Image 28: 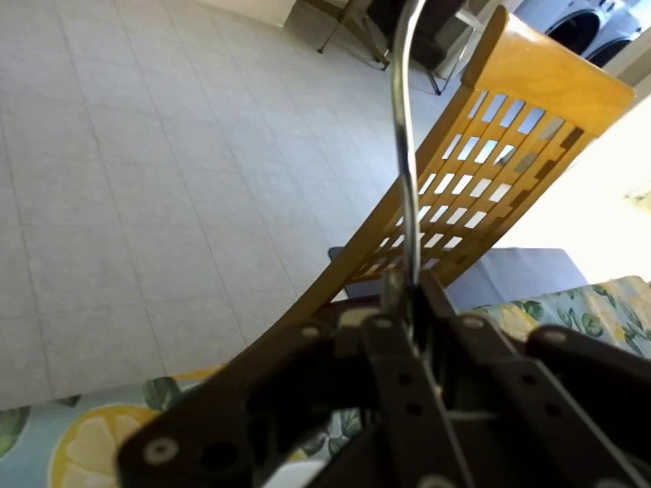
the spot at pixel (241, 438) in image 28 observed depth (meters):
0.1
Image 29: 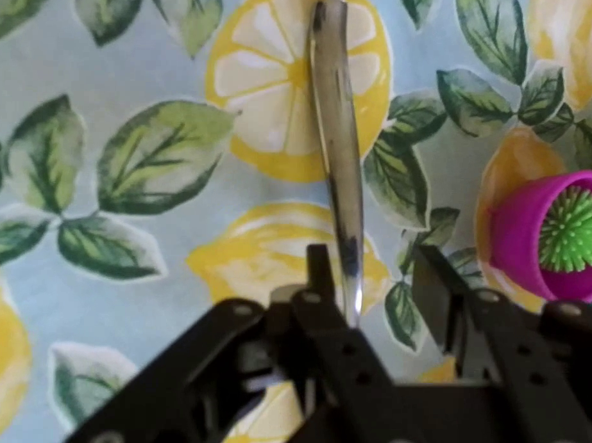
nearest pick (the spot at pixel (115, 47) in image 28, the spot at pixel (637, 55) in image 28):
spot at pixel (115, 47) in image 28
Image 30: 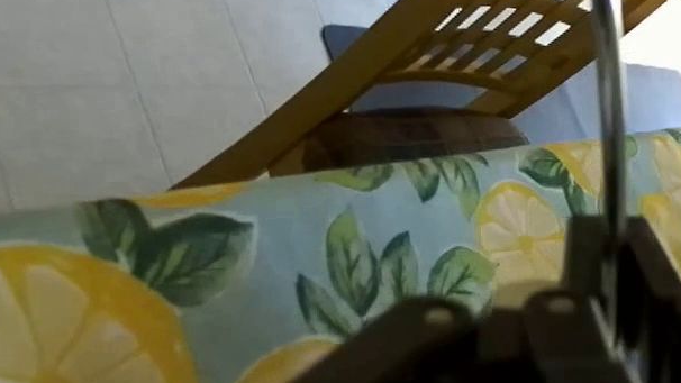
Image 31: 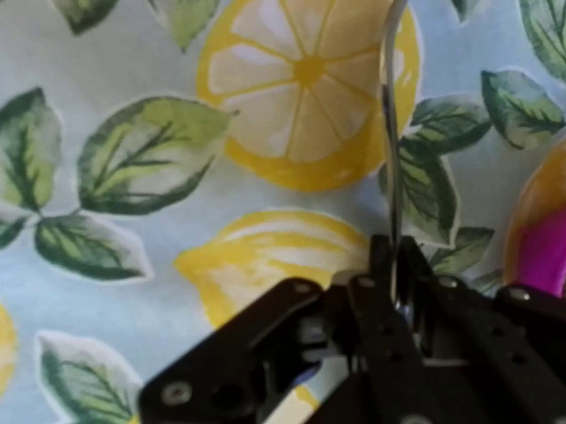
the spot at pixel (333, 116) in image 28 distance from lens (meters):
2.3
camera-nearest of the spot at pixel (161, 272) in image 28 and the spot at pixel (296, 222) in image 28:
spot at pixel (161, 272) in image 28
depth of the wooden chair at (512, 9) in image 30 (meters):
0.8
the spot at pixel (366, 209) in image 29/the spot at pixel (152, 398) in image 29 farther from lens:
spot at pixel (366, 209) in image 29
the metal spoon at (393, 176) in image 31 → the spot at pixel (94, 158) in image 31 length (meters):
0.1
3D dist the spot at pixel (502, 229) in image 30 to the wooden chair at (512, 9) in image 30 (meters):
0.5
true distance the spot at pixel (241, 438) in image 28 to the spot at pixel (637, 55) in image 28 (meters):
3.1
